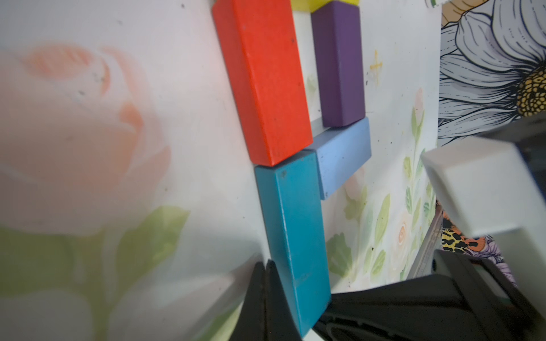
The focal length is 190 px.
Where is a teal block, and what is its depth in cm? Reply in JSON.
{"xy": [287, 181], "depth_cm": 8.4}
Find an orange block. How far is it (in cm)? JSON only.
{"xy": [254, 24], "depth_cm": 6.7}
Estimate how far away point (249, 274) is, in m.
0.096
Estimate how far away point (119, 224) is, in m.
0.061
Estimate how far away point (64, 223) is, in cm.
5.3
